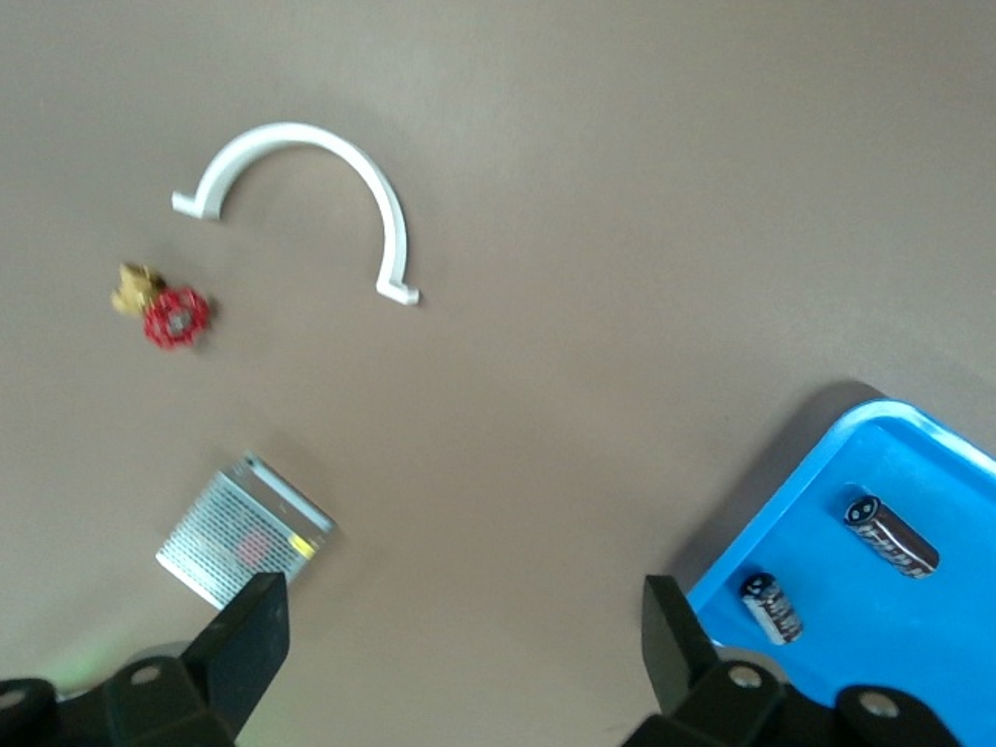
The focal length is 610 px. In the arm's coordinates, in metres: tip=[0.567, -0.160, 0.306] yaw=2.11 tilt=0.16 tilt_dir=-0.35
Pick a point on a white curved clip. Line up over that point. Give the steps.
White curved clip: at (268, 139)
Spot straight below the gripper: (541, 382)
Error right in the image ≈ -0.196 m
Error up in the image ≈ 0.186 m
Image right, in the arm's axes = (cos(yaw), sin(yaw)) = (cos(2.11), sin(2.11)) = (-0.513, 0.858)
Image up, in the arm's axes = (-sin(yaw), cos(yaw)) = (-0.858, -0.513)
Move = error right · image right + error up · image up = -0.196 · (-0.513, 0.858) + 0.186 · (-0.858, -0.513) = (-0.059, -0.264) m
New position = tip + move = (0.567, -0.160) + (-0.059, -0.264) = (0.508, -0.424) m
Length of the move = √((-0.059)² + (-0.264)²) = 0.271 m
Lined up to begin with (within 0.02 m)? 0.271 ≥ 0.02, so no
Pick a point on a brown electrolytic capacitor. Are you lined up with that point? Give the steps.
Brown electrolytic capacitor: at (869, 517)
Spot straight below the gripper: (541, 382)
Error right in the image ≈ 0.238 m
Error up in the image ≈ -0.093 m
Image right, in the arm's axes = (cos(yaw), sin(yaw)) = (cos(2.11), sin(2.11)) = (-0.513, 0.858)
Image up, in the arm's axes = (-sin(yaw), cos(yaw)) = (-0.858, -0.513)
Move = error right · image right + error up · image up = 0.238 · (-0.513, 0.858) + (-0.093) · (-0.858, -0.513) = (-0.042, 0.252) m
New position = tip + move = (0.567, -0.160) + (-0.042, 0.252) = (0.525, 0.092) m
Length of the move = √((-0.042)² + 0.252²) = 0.255 m
Lined up (within 0.02 m)? 0.255 ≥ 0.02, so no
